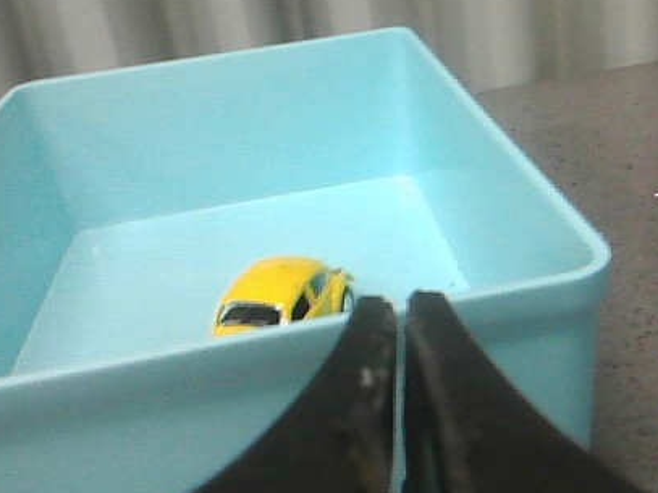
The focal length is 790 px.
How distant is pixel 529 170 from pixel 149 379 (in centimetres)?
14.2

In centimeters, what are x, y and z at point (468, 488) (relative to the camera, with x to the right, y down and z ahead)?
(1.1, 1.9, 6.5)

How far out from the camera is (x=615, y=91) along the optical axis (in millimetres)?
624

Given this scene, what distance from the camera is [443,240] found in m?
0.44

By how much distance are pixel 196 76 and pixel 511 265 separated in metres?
0.25

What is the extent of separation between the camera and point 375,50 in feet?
1.57

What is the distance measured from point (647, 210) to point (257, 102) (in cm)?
23.9

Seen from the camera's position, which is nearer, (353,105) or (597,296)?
(597,296)

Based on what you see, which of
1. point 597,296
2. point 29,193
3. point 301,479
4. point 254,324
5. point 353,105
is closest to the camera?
point 301,479

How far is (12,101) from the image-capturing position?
0.46m

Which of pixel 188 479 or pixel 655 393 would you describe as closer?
pixel 188 479

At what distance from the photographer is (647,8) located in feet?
2.14

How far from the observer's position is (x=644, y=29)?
0.66 m

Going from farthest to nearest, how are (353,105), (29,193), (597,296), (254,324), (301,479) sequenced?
(353,105)
(29,193)
(254,324)
(597,296)
(301,479)

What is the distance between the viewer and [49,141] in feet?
1.60

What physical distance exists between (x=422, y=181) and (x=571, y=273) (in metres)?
0.28

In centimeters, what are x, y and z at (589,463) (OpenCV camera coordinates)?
(2.3, 1.9, 7.1)

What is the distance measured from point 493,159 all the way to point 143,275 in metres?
0.23

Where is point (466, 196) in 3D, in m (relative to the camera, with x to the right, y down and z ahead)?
(0.065, -0.023, 0.372)

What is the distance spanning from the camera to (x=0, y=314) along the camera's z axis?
1.277ft

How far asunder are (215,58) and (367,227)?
136mm

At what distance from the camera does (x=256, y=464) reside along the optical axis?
0.229ft
